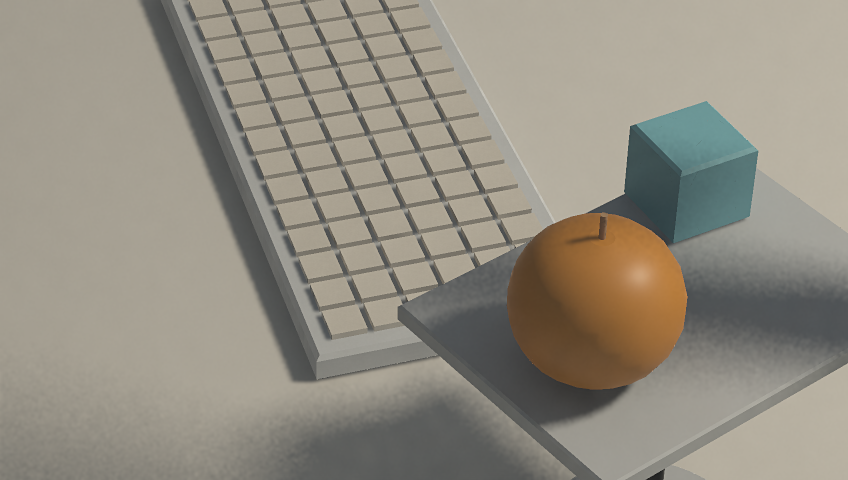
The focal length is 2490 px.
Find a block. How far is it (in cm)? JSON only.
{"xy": [690, 171], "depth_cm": 92.0}
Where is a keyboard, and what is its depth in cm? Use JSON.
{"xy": [357, 160], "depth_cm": 115.9}
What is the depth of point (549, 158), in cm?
119.0
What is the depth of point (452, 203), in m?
1.135
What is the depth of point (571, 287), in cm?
84.2
